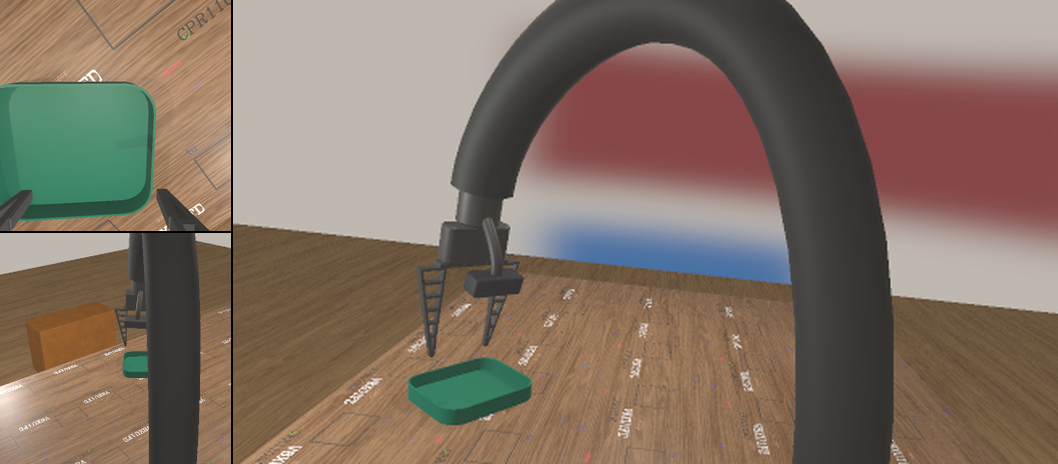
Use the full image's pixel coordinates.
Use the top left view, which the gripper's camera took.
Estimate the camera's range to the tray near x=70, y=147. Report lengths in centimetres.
17.6 centimetres
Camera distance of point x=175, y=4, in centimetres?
15.5 centimetres
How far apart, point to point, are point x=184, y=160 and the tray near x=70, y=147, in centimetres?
11.3 centimetres
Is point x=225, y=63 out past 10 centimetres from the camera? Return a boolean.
True
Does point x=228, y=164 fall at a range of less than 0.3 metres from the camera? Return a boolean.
True
